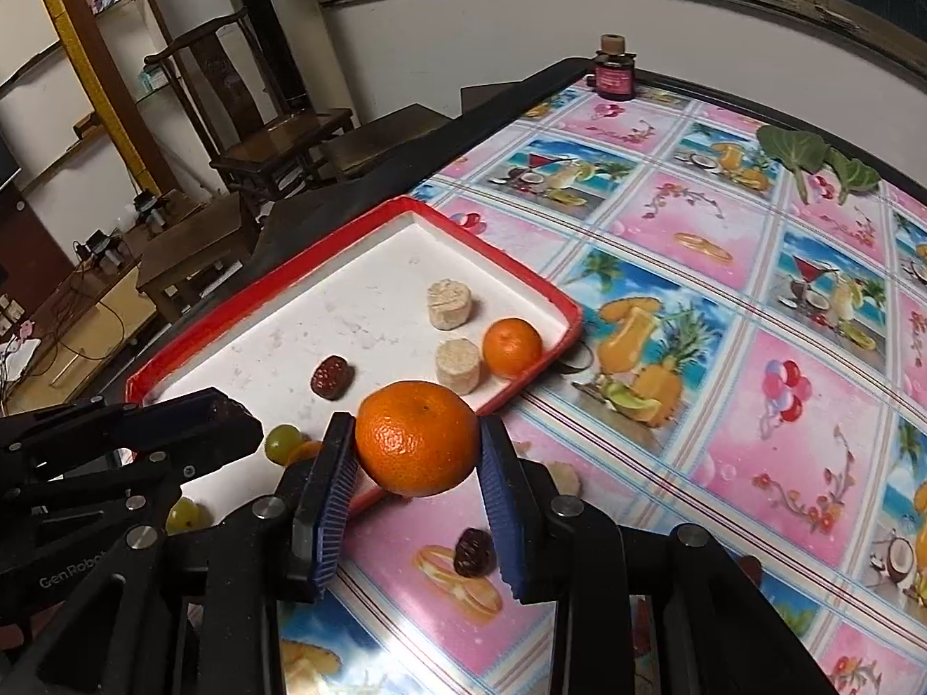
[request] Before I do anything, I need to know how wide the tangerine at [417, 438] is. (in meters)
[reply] ~0.033 meters
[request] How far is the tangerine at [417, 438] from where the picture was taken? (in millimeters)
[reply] ~105 millimeters
